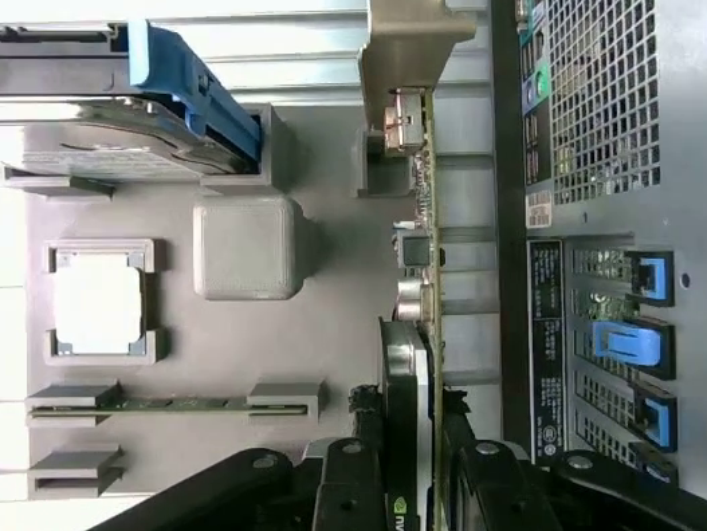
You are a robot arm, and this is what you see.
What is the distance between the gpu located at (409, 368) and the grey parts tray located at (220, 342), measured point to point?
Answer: 17.5 centimetres
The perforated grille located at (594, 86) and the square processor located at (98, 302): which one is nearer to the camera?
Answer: the perforated grille
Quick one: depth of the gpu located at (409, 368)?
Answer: 13.7 centimetres
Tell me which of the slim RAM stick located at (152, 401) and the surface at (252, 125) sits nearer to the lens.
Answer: the surface at (252, 125)
